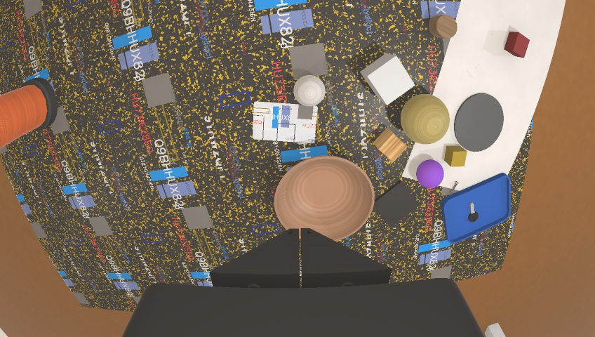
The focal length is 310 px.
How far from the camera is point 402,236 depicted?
0.495 m

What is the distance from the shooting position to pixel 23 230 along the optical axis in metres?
1.491

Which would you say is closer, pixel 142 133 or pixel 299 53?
pixel 299 53

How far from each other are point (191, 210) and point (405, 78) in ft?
1.219

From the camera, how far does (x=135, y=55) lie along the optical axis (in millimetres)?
367

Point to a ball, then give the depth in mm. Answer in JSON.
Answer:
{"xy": [309, 90], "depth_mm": 355}

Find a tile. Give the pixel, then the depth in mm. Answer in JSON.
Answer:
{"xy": [396, 203], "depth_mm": 461}

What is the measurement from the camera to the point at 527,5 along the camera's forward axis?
1.076 ft

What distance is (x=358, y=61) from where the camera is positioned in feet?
1.238

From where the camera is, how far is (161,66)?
0.376m

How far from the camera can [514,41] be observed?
33.6 centimetres

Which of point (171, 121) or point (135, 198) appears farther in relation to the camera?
point (135, 198)

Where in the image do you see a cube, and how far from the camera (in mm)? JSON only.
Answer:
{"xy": [390, 144], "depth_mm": 394}

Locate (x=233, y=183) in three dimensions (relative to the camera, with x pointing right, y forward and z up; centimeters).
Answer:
(-9.6, 45.1, -2.3)

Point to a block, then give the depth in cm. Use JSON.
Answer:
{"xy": [387, 78], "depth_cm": 34.3}

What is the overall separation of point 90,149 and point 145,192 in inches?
4.76

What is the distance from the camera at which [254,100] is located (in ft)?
1.308

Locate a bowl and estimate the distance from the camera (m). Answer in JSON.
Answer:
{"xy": [325, 196], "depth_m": 0.456}

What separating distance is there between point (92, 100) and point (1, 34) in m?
0.268

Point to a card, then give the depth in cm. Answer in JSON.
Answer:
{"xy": [284, 122], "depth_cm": 41.1}

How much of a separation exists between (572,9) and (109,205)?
6.492 feet

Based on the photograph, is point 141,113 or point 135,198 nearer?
point 141,113

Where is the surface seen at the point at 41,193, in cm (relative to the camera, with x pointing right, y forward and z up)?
(-51.4, 46.2, -5.0)
